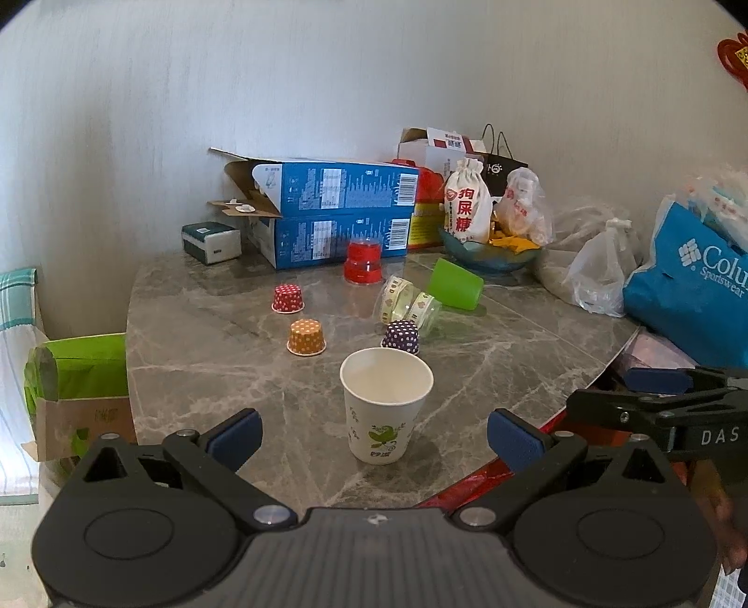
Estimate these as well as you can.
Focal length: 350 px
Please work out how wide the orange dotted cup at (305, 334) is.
around 42 millimeters
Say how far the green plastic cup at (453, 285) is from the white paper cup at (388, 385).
around 291 millimeters
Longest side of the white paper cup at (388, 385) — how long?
around 96 millimeters
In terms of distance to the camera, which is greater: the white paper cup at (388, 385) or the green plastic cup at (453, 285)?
the green plastic cup
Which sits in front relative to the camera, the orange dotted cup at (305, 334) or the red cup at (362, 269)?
the orange dotted cup
